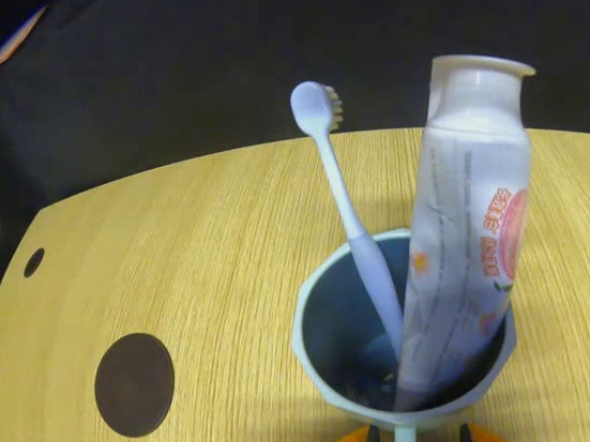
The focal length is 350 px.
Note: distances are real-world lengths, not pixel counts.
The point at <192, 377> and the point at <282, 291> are ten centimetres apart.
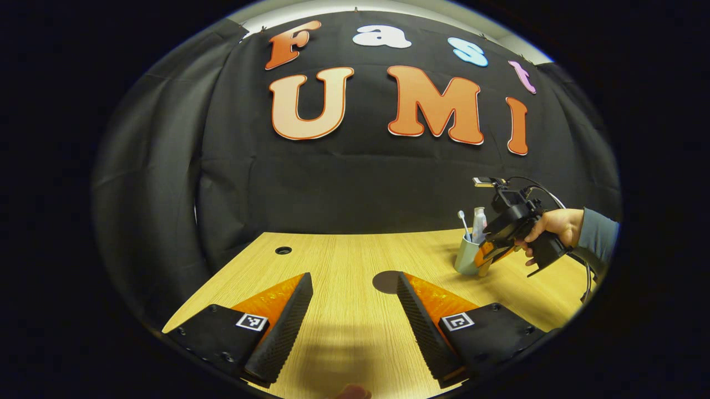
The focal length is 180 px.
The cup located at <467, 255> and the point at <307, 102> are seventy-six centimetres apart.
